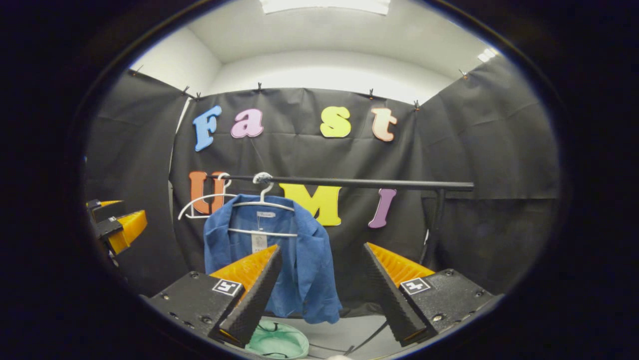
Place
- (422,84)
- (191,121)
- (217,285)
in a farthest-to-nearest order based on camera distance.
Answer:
(422,84), (191,121), (217,285)

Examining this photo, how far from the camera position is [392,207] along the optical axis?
0.949 meters

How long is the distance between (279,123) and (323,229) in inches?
30.43

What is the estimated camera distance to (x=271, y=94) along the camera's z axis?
90.0 centimetres

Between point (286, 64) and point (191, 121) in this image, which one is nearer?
point (191, 121)

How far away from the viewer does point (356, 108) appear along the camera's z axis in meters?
0.958

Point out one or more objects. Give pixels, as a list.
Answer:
- green hamper [277,341]

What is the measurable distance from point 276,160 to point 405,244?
104.8 centimetres

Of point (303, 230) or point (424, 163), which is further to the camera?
point (424, 163)

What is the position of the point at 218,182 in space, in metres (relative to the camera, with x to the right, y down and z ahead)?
(-0.603, -0.009, 0.814)

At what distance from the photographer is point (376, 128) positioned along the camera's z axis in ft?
3.147

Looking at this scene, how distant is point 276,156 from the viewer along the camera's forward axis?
884 millimetres

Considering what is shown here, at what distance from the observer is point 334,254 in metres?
0.904

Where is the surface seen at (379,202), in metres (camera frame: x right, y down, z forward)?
(0.365, 0.127, 0.937)

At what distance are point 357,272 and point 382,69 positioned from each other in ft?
6.566

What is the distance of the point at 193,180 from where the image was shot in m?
0.785

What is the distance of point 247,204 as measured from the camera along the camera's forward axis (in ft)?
1.417

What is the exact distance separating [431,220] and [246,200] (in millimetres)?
1081
